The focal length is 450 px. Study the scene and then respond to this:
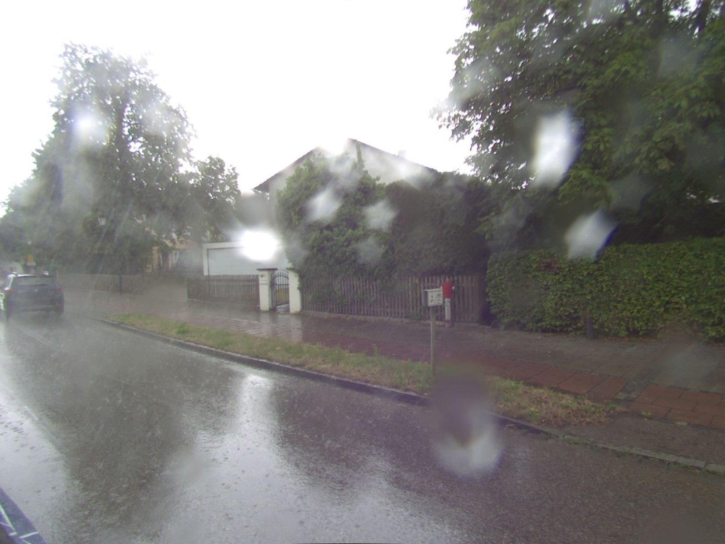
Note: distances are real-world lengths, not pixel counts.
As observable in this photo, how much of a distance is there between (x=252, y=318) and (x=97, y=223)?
18.7 metres

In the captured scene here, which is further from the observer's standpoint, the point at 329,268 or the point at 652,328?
the point at 329,268

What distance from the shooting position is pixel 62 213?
101ft

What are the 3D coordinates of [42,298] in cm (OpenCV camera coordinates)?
(-1067, 86, 1478)

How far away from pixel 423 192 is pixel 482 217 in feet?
5.65

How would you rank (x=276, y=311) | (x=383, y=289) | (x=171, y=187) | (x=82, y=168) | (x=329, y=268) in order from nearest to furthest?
(x=383, y=289), (x=329, y=268), (x=276, y=311), (x=82, y=168), (x=171, y=187)

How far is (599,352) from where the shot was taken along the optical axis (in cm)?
719

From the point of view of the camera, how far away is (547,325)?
8695 mm

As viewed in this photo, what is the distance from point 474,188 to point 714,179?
4.00 metres

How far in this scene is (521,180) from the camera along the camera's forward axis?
8884 mm

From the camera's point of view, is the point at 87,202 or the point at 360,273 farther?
the point at 87,202

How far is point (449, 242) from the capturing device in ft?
32.3

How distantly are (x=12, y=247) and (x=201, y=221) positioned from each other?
103 feet

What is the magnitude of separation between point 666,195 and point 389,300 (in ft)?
19.7

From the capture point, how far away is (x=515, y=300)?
897 cm

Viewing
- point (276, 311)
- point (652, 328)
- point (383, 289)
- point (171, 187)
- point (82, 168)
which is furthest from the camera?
point (171, 187)

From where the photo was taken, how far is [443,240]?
32.5 feet

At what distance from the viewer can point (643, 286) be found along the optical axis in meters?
7.57

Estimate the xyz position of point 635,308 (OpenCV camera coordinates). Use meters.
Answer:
(4.57, 0.59, 7.72)

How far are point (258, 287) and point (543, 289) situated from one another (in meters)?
9.08

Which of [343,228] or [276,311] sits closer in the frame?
[343,228]

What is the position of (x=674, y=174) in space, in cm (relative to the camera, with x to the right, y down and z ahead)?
(569, -173, 839)

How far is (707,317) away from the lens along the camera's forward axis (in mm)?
7048
